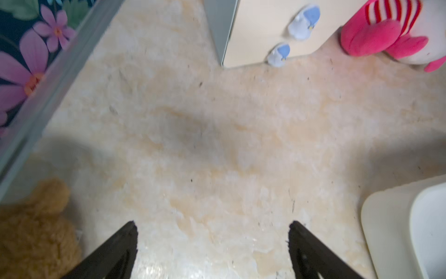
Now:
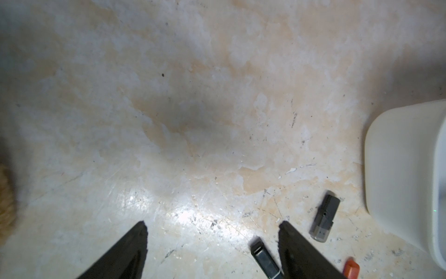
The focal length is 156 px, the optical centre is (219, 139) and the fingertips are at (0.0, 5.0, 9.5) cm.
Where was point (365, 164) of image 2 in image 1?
[367, 242]
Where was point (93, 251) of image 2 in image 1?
out of view
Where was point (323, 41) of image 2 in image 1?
[306, 144]
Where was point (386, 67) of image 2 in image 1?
[363, 157]
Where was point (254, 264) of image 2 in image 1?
out of view
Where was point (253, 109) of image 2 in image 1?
[258, 199]
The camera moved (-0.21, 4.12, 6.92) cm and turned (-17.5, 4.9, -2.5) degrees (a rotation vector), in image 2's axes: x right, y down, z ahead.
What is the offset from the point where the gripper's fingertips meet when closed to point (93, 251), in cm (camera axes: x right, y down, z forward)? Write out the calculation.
In image 1: out of view, so can't triangulate
Depth by eye ≈ 14.4 cm
Right of the camera ≈ -11.6 cm
Down from the camera ≈ 9.7 cm
From the fingertips = (right, down, depth) - fingertips = (-11.6, 9.7, 14.4) - (0.0, 5.0, 9.5) = (-11.6, 4.7, 4.9) cm
Is that point where the fingertips would close? no
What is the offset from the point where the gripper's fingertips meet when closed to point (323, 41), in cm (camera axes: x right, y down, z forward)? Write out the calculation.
In image 1: (306, 144)
Lens distortion: small, but non-square pixels can throw off triangulation
Depth by eye ≈ 17.7 cm
Right of the camera ≈ 11.9 cm
Down from the camera ≈ -10.4 cm
From the fingertips = (right, down, depth) - fingertips = (11.9, -10.4, 17.7) - (0.0, 5.0, 9.5) = (11.9, -15.4, 8.2) cm
Is that point where the fingertips would close? no
